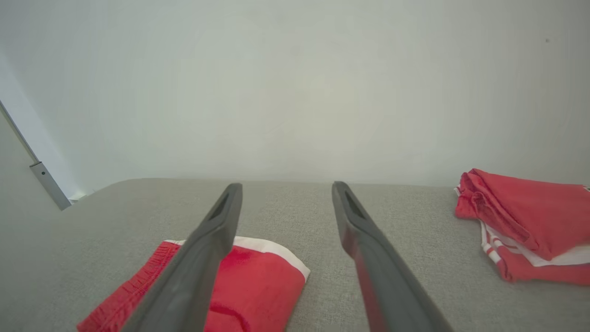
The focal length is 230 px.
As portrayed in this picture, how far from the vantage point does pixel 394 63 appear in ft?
1.46

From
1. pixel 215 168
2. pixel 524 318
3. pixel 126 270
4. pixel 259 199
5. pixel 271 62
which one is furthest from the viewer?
pixel 215 168

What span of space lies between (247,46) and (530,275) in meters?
0.60

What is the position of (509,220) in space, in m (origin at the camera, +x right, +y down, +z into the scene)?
(0.225, 0.040, 0.231)

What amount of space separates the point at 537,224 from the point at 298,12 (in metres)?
0.51

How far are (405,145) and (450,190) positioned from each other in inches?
6.75

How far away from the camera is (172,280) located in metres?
0.06

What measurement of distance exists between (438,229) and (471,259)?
0.05 metres

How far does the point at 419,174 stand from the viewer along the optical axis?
526 mm

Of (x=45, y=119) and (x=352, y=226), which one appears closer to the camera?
(x=352, y=226)

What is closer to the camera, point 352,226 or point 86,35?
point 352,226

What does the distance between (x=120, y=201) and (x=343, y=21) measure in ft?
1.91

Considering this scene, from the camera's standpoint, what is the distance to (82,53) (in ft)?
2.08

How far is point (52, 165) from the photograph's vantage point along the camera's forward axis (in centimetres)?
92.4

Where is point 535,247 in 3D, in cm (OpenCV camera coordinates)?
(23.0, 6.2, 20.6)

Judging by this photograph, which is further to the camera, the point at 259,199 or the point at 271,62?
the point at 271,62

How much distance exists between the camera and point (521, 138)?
43.4cm

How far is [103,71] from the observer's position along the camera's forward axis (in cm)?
64.4

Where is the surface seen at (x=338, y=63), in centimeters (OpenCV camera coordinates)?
(8.9, -24.9, 47.2)

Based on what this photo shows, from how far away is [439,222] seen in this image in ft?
0.97

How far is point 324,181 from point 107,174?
832 millimetres

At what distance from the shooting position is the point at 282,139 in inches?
23.08

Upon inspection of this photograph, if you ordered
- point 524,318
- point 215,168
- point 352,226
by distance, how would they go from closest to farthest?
point 352,226, point 524,318, point 215,168
